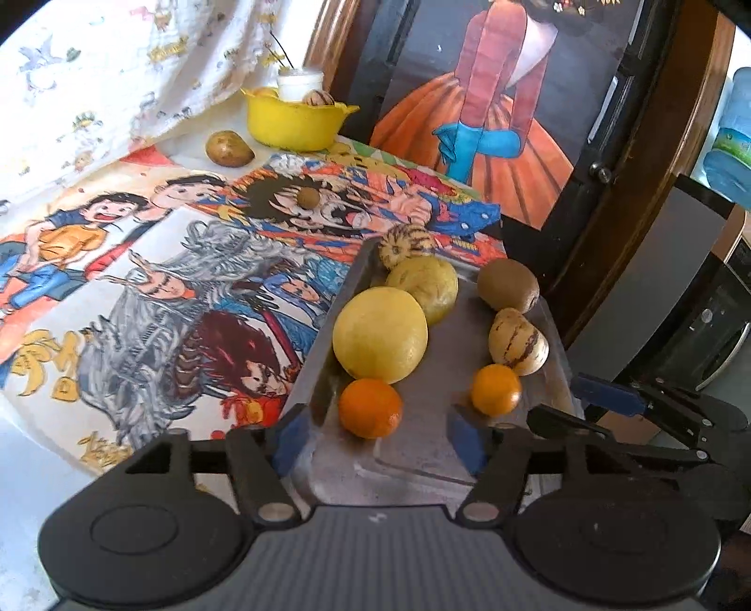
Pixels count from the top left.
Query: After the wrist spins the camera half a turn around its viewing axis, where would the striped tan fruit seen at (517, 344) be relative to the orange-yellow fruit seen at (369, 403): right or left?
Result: left
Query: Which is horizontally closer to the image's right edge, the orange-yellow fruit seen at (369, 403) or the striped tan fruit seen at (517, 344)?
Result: the striped tan fruit
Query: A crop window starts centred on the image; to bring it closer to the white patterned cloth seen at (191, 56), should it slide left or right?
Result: left
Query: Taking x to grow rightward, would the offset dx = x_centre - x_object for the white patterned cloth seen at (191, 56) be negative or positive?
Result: positive
